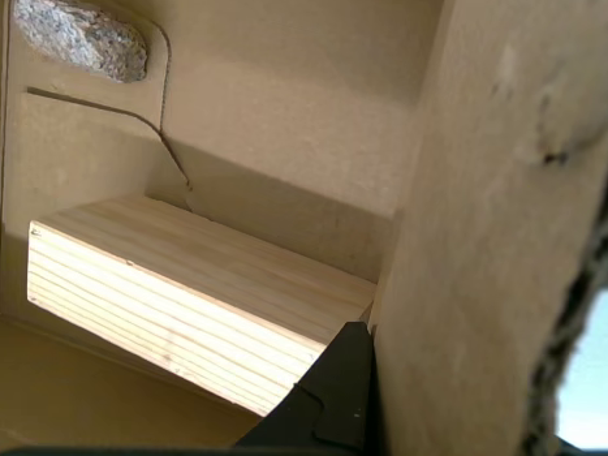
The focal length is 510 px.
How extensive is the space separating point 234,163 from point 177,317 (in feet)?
0.304

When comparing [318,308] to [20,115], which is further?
[20,115]

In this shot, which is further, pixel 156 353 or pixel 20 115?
pixel 20 115

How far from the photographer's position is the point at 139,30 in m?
0.269

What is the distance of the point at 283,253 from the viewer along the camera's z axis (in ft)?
0.817

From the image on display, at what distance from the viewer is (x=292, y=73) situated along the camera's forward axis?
24.7cm

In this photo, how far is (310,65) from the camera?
0.243 meters

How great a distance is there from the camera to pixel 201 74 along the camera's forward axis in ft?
0.864

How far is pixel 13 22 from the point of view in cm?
29.8

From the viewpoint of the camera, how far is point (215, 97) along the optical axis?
0.861 feet

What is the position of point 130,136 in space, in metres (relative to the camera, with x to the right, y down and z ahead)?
(-0.093, -0.049, 0.282)

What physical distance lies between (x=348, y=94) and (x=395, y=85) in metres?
0.023

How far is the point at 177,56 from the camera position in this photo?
26.6cm

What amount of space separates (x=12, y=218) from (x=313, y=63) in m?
0.211

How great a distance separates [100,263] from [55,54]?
122mm

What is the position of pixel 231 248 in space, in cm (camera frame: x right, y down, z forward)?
(-3.4, 1.0, 24.1)

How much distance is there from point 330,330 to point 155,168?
0.477 ft

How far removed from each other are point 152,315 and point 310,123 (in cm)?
11.4

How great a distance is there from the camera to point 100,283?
0.703 ft

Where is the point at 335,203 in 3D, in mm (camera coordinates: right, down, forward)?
(15, -11, 245)

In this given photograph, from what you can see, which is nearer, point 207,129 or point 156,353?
point 156,353
